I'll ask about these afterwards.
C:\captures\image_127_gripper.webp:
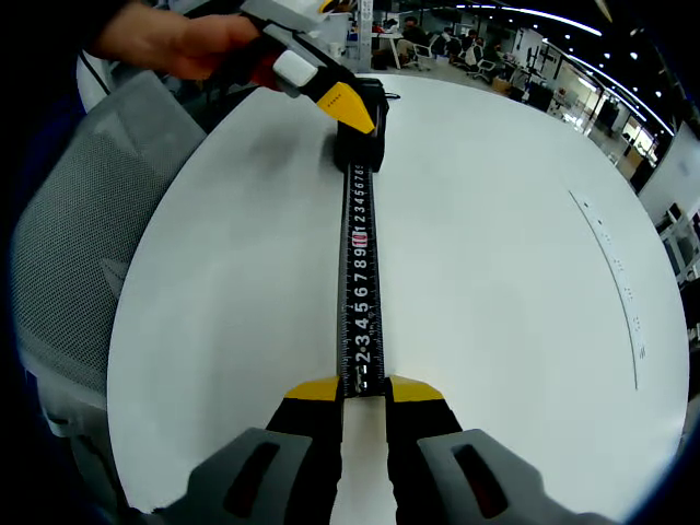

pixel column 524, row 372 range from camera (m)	0.125
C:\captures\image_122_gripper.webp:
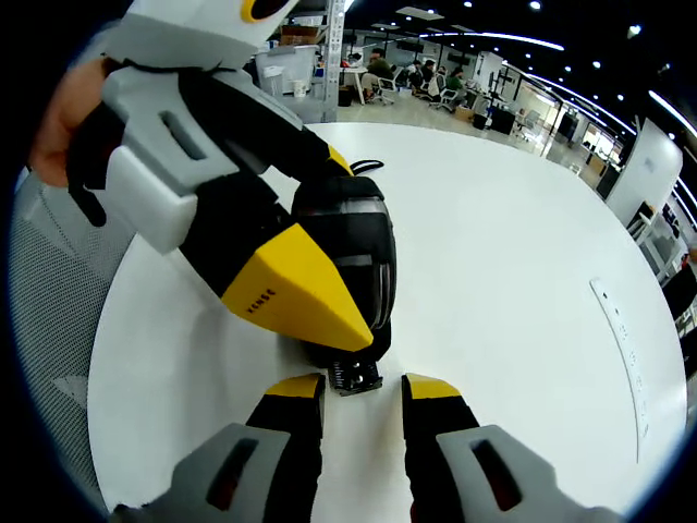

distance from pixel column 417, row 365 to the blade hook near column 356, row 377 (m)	0.043
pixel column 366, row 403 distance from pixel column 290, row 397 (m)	0.053
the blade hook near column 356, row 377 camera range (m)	0.112
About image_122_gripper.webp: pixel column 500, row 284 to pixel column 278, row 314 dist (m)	0.185
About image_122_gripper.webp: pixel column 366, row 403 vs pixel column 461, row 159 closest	pixel column 366, row 403
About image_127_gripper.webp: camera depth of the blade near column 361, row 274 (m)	0.142
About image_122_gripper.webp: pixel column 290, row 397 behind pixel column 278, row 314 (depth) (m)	0.022
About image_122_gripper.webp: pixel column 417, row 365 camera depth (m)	0.131
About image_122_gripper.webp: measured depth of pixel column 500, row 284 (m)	0.174
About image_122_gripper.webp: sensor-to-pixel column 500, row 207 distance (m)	0.252
